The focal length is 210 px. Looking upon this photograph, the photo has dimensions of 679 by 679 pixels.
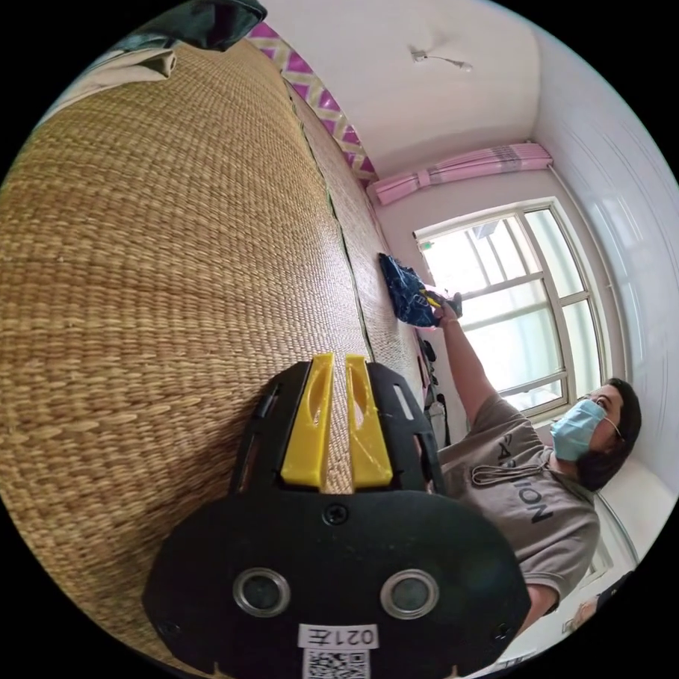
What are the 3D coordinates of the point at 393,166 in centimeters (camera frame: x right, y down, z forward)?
(49.8, -165.0, 159.1)

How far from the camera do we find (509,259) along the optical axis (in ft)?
4.816

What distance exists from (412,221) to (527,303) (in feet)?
4.201

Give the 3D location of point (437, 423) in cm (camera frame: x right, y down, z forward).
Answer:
(79.5, 67.5, 151.3)

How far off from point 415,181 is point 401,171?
266mm

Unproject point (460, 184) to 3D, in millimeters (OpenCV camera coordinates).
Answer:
(1102, -1452, 1460)

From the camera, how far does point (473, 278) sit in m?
1.617

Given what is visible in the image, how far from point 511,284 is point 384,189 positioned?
4.611ft

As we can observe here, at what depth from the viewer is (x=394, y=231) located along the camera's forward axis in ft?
5.704

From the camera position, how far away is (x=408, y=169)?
159.0cm

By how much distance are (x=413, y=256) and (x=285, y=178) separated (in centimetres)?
171.7

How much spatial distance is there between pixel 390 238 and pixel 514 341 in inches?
57.28

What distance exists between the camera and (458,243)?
65.12 inches

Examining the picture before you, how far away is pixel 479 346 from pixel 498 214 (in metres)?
1.268

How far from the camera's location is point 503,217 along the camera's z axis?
4.662 ft

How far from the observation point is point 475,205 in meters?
1.439

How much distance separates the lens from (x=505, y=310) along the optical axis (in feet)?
4.972

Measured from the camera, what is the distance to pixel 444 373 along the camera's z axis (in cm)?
163.8
